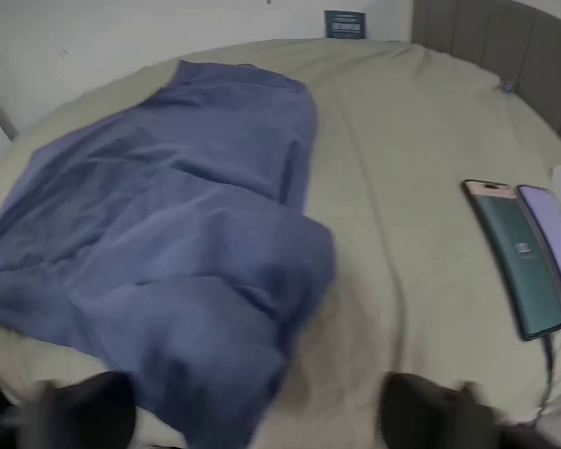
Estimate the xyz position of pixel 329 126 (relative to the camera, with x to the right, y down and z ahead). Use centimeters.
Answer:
(5.7, -11.3, 27.0)

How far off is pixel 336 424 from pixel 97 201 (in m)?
0.302

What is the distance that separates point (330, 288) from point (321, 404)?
7.1 centimetres

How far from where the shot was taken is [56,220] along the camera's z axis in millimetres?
221

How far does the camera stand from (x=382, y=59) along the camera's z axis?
0.479 meters

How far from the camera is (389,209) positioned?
0.189 metres

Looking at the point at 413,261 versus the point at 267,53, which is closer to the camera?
the point at 413,261

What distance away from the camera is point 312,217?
0.617 feet

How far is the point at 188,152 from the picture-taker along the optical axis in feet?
0.804

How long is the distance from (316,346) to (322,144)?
0.193 m

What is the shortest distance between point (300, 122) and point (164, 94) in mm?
256

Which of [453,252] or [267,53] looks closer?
[453,252]

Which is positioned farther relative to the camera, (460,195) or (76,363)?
(460,195)

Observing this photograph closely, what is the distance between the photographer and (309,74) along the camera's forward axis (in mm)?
391

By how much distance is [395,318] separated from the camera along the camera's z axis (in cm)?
13.5

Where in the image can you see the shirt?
[158,223]

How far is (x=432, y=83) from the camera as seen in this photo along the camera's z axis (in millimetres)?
376

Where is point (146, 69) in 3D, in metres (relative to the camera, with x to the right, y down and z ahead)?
(-0.502, -0.637, 0.771)
